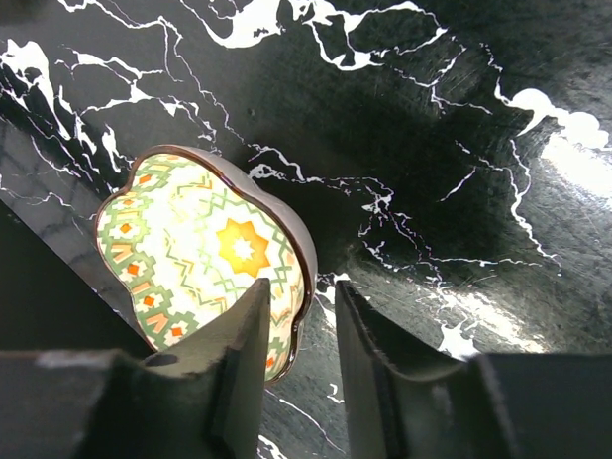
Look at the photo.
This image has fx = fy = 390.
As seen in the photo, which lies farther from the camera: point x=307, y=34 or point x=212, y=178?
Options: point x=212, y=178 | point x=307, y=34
point x=212, y=178
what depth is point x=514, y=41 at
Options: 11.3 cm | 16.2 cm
11.3 cm
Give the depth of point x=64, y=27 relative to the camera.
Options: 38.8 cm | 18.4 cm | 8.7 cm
18.4 cm
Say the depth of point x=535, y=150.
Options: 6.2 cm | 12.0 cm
12.0 cm
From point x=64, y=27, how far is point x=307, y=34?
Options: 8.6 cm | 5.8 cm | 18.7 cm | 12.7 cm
12.7 cm
